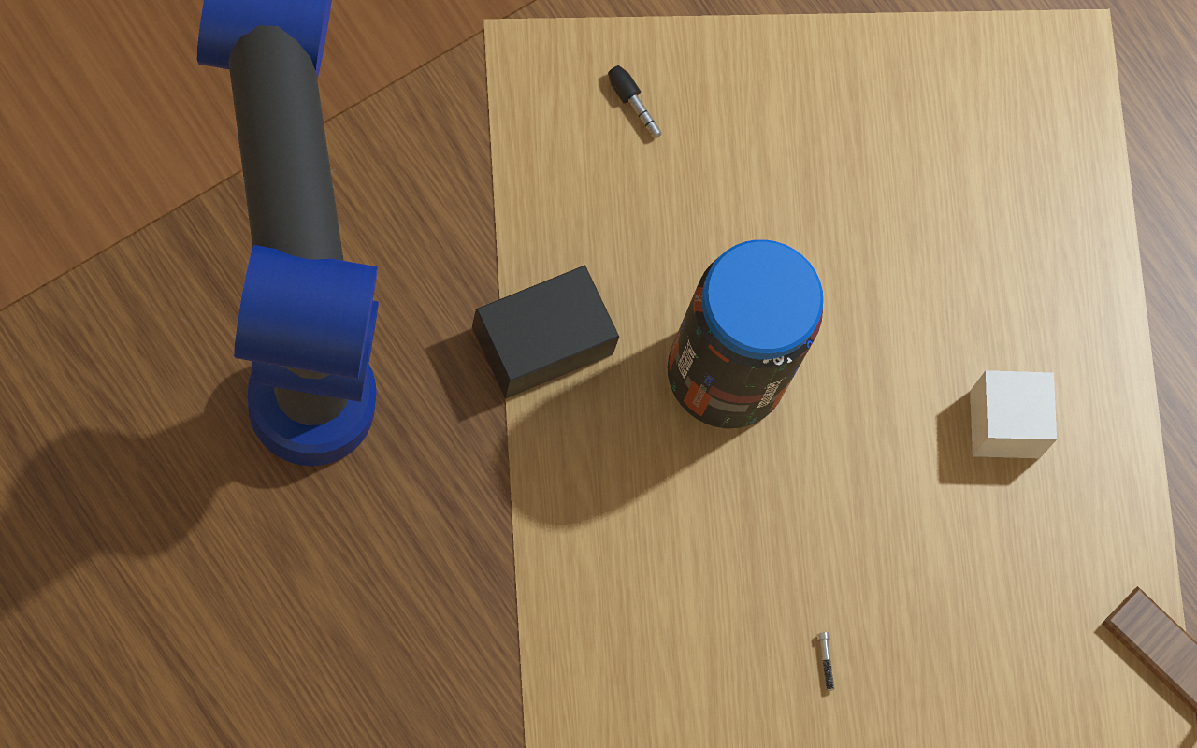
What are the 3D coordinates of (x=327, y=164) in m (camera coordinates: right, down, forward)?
(-0.136, -0.105, 1.528)

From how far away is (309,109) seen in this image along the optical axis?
1530 mm

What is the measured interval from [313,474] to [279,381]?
132 mm

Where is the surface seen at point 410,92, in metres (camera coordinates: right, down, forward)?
(-0.115, -0.172, 1.858)

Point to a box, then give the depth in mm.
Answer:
[545, 331], 1782 mm

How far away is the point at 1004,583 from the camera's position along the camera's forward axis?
1804mm

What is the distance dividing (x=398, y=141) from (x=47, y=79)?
1.056m

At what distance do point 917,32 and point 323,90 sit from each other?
1.047 metres

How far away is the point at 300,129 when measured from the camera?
152.0 cm

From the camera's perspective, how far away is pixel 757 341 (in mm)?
1677

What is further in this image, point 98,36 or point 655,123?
point 98,36

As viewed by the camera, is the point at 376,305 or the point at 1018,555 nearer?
the point at 376,305

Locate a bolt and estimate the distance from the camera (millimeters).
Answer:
(826,659), 1773 millimeters

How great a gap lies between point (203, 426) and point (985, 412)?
0.460 metres

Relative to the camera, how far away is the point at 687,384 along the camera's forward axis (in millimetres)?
1774

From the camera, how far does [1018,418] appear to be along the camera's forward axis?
179.2 centimetres

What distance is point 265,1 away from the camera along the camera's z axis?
154.6 centimetres

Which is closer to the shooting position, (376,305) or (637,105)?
(376,305)

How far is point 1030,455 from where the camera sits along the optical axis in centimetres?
182.4
